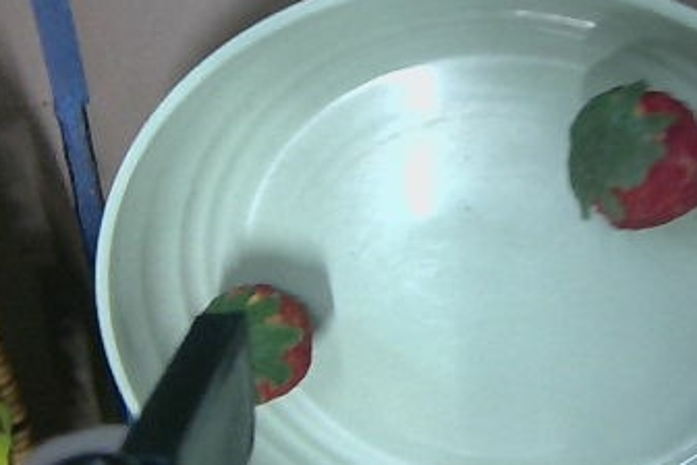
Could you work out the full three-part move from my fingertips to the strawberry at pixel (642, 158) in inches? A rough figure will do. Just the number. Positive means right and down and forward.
(1, -1, 2)

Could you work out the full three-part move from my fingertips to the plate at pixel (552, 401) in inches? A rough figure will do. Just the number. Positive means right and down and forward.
(0, 3, 4)

